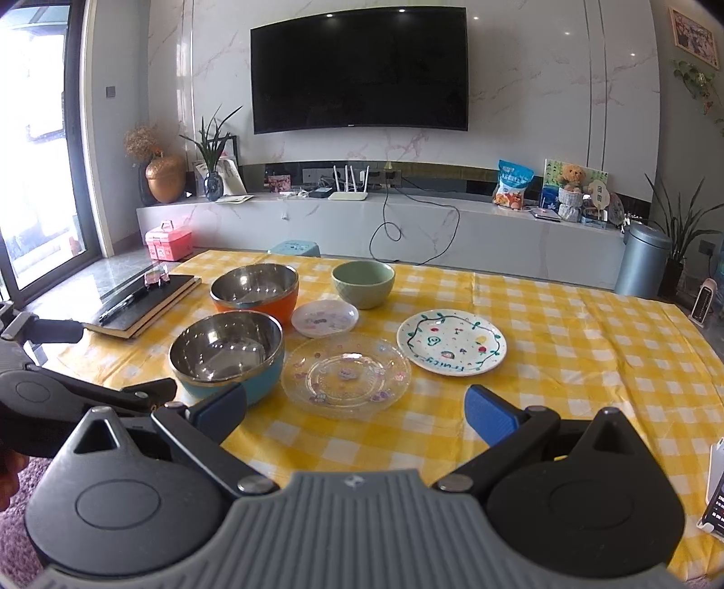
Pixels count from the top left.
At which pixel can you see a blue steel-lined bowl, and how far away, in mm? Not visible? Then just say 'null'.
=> x=228, y=357, 351 millimeters
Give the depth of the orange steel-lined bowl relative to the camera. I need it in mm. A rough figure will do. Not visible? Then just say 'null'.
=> 483 millimeters.
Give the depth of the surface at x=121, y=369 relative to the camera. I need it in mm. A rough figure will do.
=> 378 millimeters.
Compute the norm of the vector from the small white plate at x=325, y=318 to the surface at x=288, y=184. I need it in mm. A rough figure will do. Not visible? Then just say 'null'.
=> 1667 millimeters.
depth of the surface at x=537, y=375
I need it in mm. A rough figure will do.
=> 367 millimeters.
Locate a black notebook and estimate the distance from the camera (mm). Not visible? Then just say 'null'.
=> x=145, y=303, 498 millimeters
